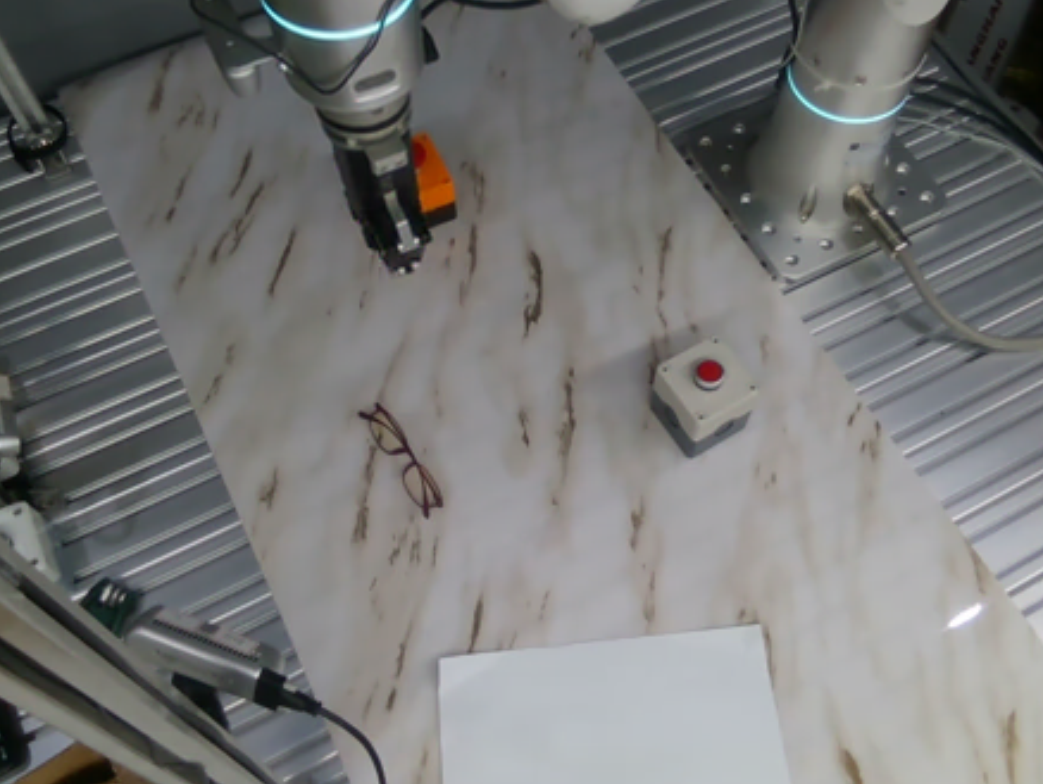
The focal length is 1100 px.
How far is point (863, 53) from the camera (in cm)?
100.9
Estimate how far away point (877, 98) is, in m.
1.06
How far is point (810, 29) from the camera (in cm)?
103.5
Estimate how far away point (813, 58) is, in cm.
104.9
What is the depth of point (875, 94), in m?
1.05
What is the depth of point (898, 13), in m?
0.96
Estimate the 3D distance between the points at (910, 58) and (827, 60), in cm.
7.7
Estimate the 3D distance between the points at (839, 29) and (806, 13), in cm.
5.3
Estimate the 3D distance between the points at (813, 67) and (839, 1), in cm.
8.2
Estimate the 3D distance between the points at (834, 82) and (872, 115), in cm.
6.2
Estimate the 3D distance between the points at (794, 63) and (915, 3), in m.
0.16
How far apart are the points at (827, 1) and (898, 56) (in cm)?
8.4
